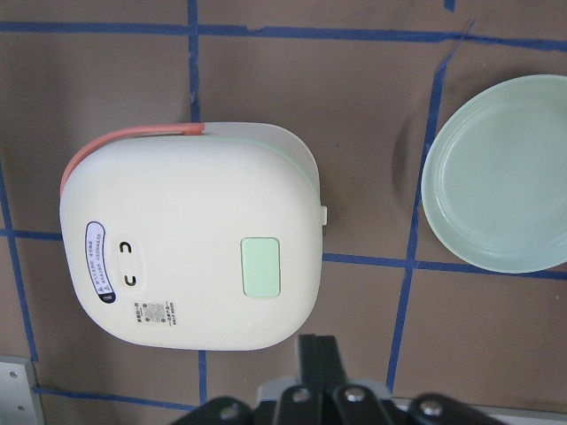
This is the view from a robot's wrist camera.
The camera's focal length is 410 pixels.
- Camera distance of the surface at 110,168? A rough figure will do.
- Roughly 0.27 m
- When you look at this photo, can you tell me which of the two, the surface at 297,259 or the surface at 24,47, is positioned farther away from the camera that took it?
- The surface at 24,47
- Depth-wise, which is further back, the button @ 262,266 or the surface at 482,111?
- The surface at 482,111
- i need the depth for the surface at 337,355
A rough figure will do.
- Roughly 0.14 m
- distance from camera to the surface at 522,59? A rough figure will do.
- Roughly 0.38 m
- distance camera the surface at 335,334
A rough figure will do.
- Roughly 0.50 m
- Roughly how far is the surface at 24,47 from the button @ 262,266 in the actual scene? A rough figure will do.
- Roughly 0.37 m
